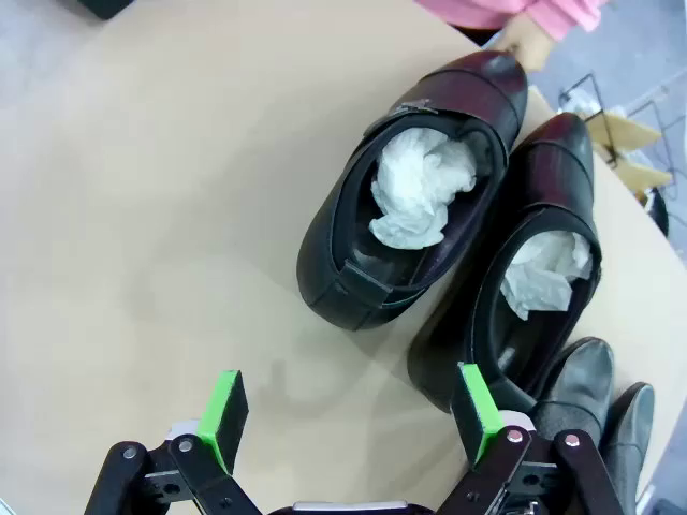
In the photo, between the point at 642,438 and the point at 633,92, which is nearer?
the point at 642,438

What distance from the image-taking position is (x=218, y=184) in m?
0.259

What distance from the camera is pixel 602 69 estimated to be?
1492mm

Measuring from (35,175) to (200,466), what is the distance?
28.7 cm

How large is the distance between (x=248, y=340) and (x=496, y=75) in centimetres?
25.8

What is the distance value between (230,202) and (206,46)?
14.3 centimetres

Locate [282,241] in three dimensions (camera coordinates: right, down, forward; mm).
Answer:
(-41, -16, 261)

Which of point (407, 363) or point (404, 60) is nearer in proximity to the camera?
point (407, 363)

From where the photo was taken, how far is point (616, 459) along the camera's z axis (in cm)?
23.2

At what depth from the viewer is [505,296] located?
245 mm

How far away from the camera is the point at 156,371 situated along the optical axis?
23.4cm

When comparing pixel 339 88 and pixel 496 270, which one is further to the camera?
pixel 339 88

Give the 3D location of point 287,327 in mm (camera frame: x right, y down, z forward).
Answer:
(-37, 41, 252)

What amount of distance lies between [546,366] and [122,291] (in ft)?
0.895

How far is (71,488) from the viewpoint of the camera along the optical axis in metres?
0.206

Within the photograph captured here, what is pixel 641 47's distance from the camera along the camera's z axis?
162.1 centimetres

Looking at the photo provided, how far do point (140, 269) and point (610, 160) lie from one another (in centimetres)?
139.8

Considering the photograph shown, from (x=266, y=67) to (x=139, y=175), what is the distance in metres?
0.130

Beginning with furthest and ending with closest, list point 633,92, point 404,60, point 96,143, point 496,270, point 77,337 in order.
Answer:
point 633,92 → point 404,60 → point 96,143 → point 77,337 → point 496,270

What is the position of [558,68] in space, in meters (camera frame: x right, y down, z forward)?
(0.980, -0.901, 1.427)

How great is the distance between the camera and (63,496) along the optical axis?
0.204 meters

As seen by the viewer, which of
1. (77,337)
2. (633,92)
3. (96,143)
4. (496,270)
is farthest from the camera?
(633,92)

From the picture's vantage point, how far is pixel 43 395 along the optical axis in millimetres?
215
